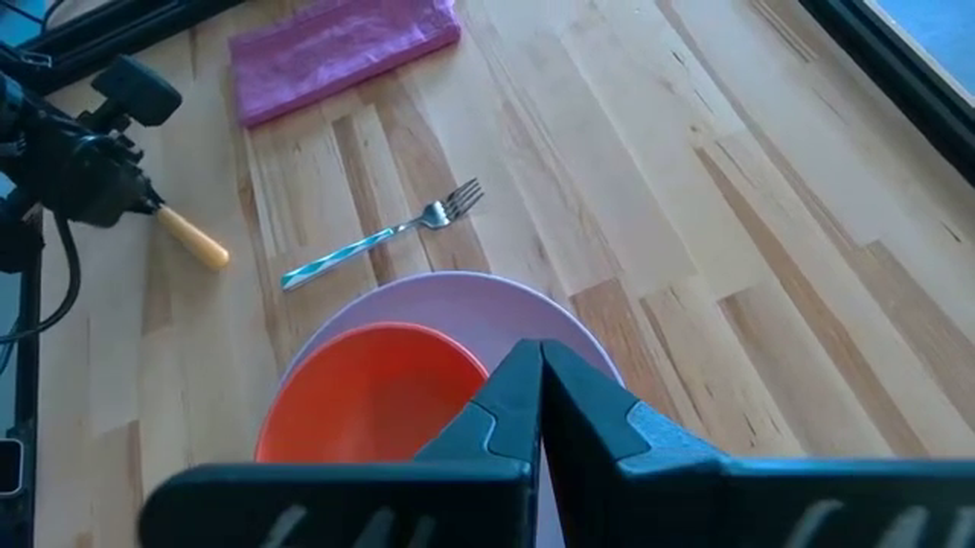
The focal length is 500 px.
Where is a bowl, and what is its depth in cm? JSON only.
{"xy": [381, 387], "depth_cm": 33.3}
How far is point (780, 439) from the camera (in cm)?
30.4
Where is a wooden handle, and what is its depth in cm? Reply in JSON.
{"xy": [204, 248], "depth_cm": 43.5}
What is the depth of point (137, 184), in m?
0.35
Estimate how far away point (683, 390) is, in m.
0.33
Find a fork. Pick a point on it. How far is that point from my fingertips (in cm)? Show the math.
Where the fingertips would meet: pixel (543, 361), depth ≈ 10.9 cm
Fork: pixel (445, 210), depth ≈ 41.1 cm
Forward = object depth - fingertip depth = 41.1 - 10.9 = 30.2 cm
Right of the fingertips ≈ -5.2 cm
Down from the fingertips ≈ -7.3 cm
Straight-line distance = sqrt(forward^2 + right^2 + down^2) = sqrt(30.2^2 + (-5.2)^2 + (-7.3)^2) = 31.5 cm
